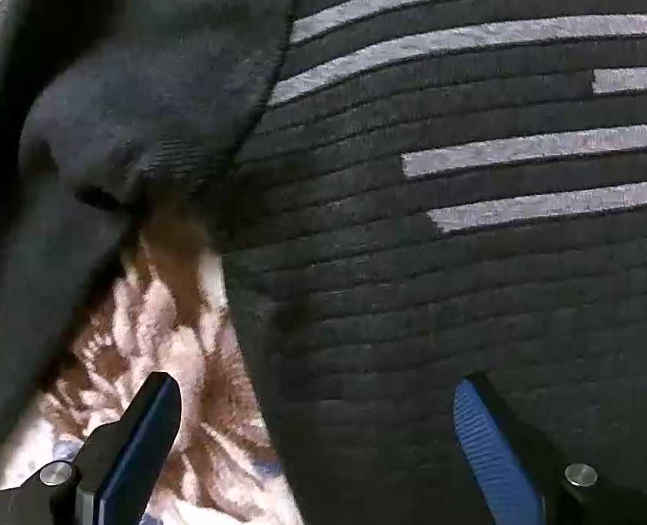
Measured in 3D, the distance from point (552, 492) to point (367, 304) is 11.0 cm.
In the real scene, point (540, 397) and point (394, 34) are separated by 14.9 cm, point to point.
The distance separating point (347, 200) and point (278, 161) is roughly 3.0 cm.
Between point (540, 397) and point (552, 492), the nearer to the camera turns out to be point (552, 492).
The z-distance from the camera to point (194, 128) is 16.8 cm.
